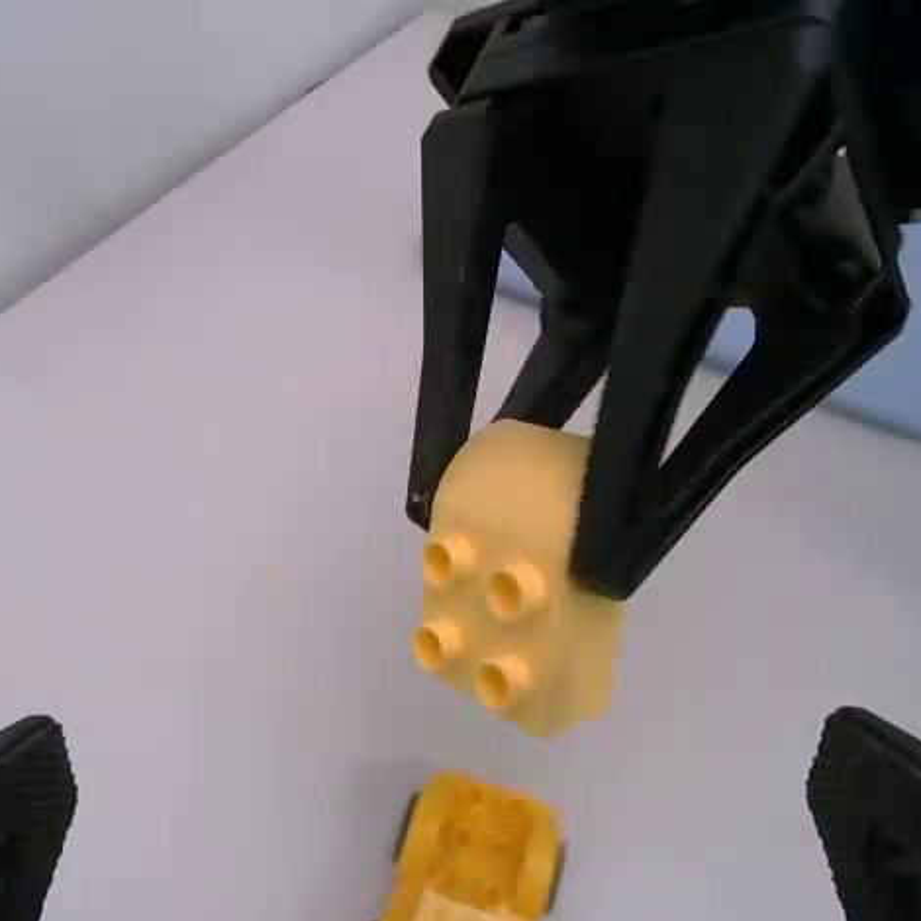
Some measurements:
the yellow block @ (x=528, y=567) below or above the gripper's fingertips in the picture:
above
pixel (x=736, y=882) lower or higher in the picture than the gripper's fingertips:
lower
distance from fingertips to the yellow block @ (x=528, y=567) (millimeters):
32
